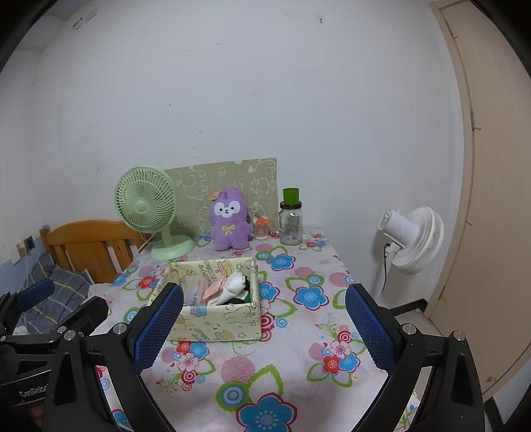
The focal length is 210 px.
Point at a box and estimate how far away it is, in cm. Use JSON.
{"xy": [225, 323], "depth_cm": 30.8}
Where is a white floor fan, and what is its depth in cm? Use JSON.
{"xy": [417, 234], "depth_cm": 61.9}
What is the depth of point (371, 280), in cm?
94.1
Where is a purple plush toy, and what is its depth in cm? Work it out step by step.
Location: (231, 228)
Opposite edges: (210, 219), (246, 217)
Size in the image = √((246 − 210)² + (219 − 217)²) = 36 px
Real size ≈ 12.5 cm
Distance = focal length × real size ÷ size in the image = 210 × 12.5 ÷ 36 = 72.9 cm
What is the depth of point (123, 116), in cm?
60.2
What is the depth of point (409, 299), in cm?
106.1
